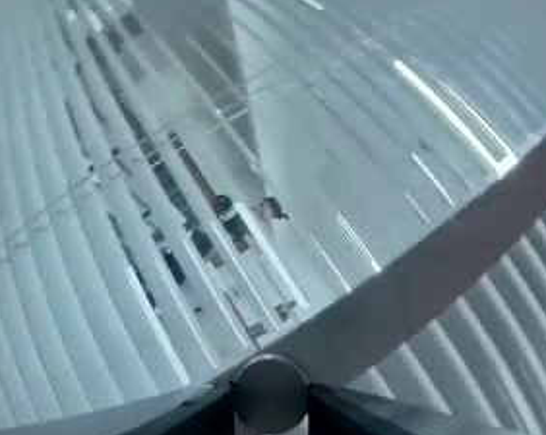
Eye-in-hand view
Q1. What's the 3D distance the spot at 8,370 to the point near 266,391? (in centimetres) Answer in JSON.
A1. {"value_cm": 17}

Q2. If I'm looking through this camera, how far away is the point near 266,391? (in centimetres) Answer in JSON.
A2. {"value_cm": 10}

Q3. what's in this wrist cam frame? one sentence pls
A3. A tilted view through a ribbed, see-through surface with a curved grey band across it, a round dark part at the bottom edge, and what look like people and bright lights in a room beyond.

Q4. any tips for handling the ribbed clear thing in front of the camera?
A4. Go gently, avoid scratching it.

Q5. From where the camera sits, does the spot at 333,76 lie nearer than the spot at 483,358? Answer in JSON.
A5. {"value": false}

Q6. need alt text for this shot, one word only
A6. Ribbed

